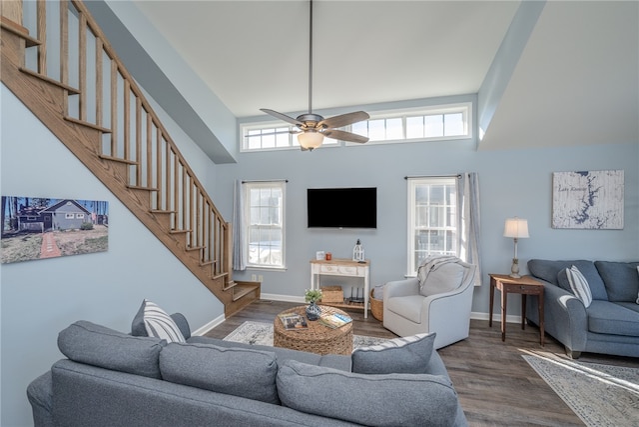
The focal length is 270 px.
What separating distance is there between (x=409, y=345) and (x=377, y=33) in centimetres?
297

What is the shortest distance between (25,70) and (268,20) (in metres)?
2.00

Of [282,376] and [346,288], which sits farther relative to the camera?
[346,288]

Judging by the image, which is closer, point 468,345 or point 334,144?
point 468,345

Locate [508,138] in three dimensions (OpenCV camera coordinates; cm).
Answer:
(254, -101, 356)

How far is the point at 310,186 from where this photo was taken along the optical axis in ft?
14.8

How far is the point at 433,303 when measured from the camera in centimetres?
289

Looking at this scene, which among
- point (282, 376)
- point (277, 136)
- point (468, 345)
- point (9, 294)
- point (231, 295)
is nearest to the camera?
point (282, 376)

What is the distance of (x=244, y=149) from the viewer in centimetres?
487

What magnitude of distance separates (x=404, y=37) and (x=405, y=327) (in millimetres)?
3250

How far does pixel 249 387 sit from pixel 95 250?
1872 millimetres

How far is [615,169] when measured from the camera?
11.3 feet

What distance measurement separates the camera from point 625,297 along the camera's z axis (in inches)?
120

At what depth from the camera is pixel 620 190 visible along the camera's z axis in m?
3.42

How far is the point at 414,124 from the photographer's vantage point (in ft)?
13.7

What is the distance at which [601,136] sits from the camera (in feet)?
11.1

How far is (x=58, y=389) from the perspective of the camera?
1.33 metres

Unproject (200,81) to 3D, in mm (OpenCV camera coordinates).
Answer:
(-1732, -1913, 3850)

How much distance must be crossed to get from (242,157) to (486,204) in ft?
13.3

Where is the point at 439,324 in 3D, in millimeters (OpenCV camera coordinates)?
(1328, 1223, 2928)

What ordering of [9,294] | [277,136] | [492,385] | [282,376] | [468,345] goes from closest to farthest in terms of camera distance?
[282,376] < [9,294] < [492,385] < [468,345] < [277,136]

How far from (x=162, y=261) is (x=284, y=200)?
224cm

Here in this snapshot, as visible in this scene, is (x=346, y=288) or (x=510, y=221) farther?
(x=346, y=288)
